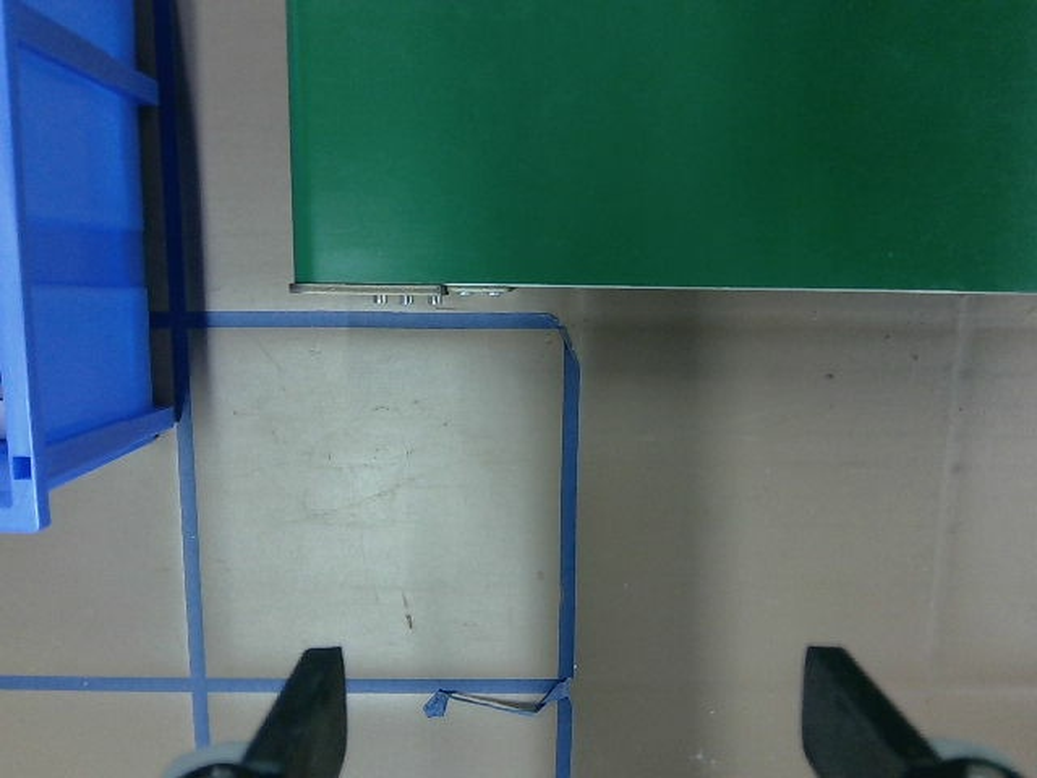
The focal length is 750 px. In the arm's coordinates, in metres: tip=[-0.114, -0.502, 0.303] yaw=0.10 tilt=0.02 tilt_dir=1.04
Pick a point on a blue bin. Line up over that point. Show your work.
Blue bin: at (75, 243)
Going straight down, the gripper lands at: (539, 437)
Gap right in the picture ~ -0.232 m
Gap up in the picture ~ 0.115 m
Picture right, in the arm's axes = (cos(yaw), sin(yaw)) = (cos(0.10), sin(0.10)) = (0.995, 0.100)
Picture up, in the arm's axes = (-sin(yaw), cos(yaw)) = (-0.100, 0.995)
Move = gap right * picture right + gap up * picture up = -0.232 * (0.995, 0.100) + 0.115 * (-0.100, 0.995) = (-0.242, 0.091) m
New position = tip + move = (-0.114, -0.502) + (-0.242, 0.091) = (-0.356, -0.411) m
Length of the move = sqrt((-0.242)**2 + 0.091**2) = 0.259 m
Lined up before moving (within 0.02 m)? 0.259 >= 0.02, so no
